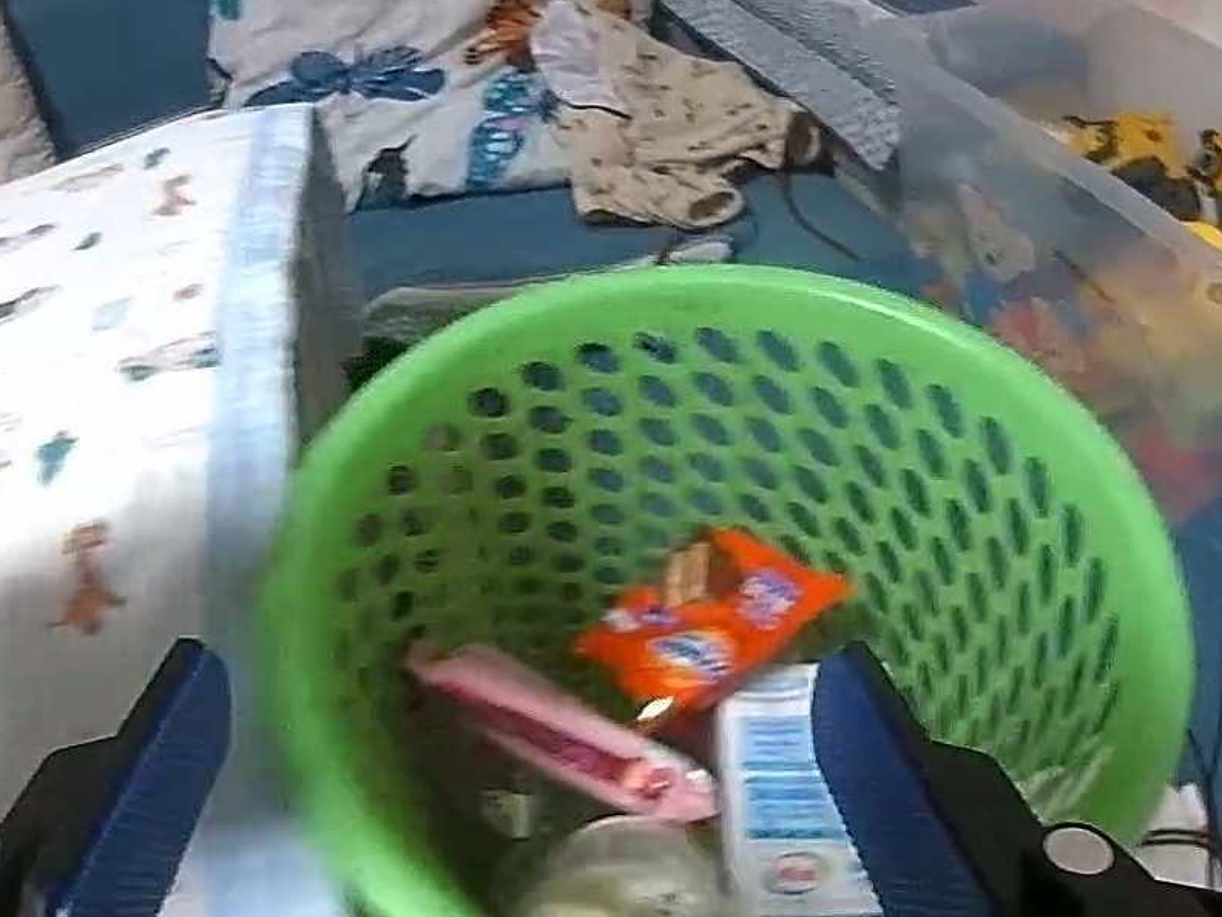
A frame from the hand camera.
the orange snack packet at pixel (730, 598) est. width - 0.08 m
range to the cloth at pixel (696, 124) - 1.01 m
the green basket at pixel (516, 473) z-depth - 0.36 m
estimated 3D distance, the green basket at pixel (516, 473) to the orange snack packet at pixel (730, 598) - 0.09 m
